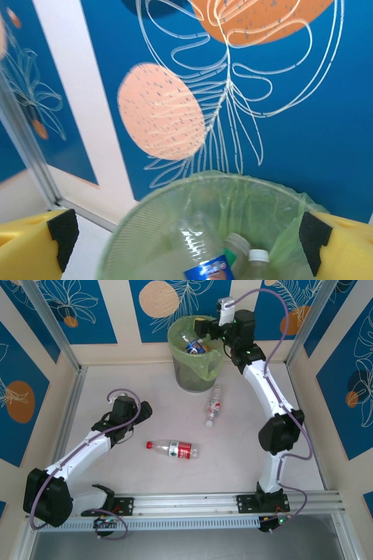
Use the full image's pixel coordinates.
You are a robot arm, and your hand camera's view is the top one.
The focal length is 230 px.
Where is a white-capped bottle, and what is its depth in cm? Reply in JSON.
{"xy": [256, 260], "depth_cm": 35.0}
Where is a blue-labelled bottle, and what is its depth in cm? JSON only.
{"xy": [203, 259], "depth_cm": 28.1}
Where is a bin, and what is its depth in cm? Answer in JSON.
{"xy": [216, 177], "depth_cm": 34.2}
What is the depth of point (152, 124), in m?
0.389
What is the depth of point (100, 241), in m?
0.598
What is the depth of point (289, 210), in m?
0.294
